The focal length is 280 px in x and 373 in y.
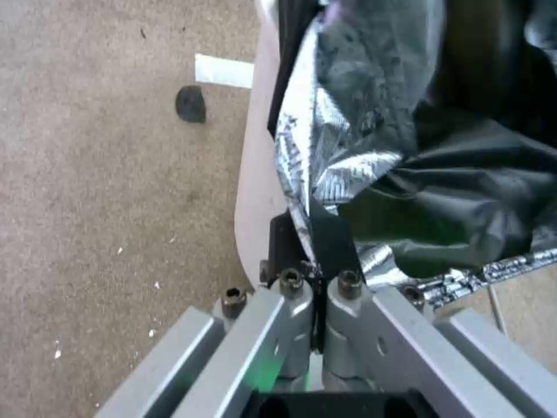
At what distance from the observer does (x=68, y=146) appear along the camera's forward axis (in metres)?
0.38

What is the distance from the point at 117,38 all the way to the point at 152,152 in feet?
0.60

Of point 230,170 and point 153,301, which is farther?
point 230,170

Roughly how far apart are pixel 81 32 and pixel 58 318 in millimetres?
341

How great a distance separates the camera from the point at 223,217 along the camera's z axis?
0.41m

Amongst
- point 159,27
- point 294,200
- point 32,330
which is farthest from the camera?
point 159,27

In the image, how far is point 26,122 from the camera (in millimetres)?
379

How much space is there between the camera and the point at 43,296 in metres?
0.32

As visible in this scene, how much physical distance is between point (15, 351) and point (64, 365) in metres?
0.05

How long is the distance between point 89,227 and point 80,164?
0.07 meters

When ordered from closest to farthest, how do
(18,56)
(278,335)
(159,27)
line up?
1. (278,335)
2. (18,56)
3. (159,27)

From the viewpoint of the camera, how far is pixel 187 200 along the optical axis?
39.7cm

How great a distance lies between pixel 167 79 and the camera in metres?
0.46

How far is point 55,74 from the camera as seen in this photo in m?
0.41

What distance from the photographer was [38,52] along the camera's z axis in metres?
0.42

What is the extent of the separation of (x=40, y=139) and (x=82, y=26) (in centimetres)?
17.1

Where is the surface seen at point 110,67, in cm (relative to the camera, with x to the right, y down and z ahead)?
(-26.2, -17.0, 44.2)

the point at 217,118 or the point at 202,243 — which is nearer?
the point at 202,243

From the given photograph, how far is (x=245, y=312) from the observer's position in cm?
8.7

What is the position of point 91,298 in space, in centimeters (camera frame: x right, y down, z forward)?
(-22.0, 7.7, 33.5)

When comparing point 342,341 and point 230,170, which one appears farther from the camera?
point 230,170

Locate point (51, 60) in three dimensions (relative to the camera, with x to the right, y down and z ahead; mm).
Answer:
(-337, -169, 420)

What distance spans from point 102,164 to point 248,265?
0.23 m
